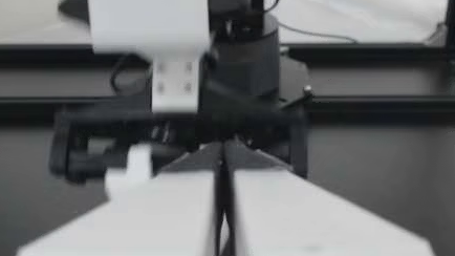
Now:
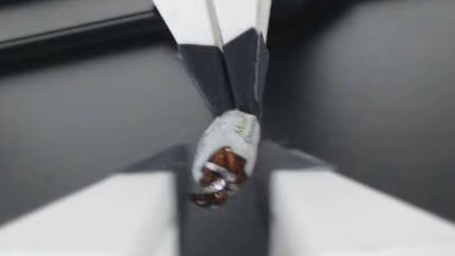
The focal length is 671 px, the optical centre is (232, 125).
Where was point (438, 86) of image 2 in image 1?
[366, 201]
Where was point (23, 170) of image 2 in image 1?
[14, 206]
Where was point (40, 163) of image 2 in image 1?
[29, 203]
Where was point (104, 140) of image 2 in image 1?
[87, 194]
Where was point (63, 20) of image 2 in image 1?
[62, 90]
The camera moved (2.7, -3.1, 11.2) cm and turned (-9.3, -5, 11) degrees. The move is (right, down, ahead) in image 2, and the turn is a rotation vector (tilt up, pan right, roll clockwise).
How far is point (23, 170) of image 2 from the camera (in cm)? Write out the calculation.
Same point in image 1: (14, 206)
Lens distortion: small
Corrected for the turn = (14, 206) rotated by (9.3, 5, -11) degrees = (87, 130)
Shift in x = 87 − 23 = 64 px
Pixels from centre = 87 − 232 = -145 px
Depth = (focal length × move right − pixels from centre × move ahead) / shift = (671 × 2.7 − (-145) × 11.2) / 64 = (1811.7 − (-1624)) / 64 = 3435.7 / 64 = 53.7 cm
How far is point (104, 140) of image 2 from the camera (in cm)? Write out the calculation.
Same point in image 1: (87, 194)
Lens distortion: small
Corrected for the turn = (87, 194) rotated by (9.3, 5, -11) degrees = (153, 106)
Shift in x = 153 − 104 = 49 px
Pixels from centre = 153 − 232 = -79 px
Depth = (focal length × move right − pixels from centre × move ahead) / shift = (671 × 2.7 − (-79) × 11.2) / 49 = (1811.7 − (-884.8)) / 49 = 2696.5 / 49 = 55.0 cm
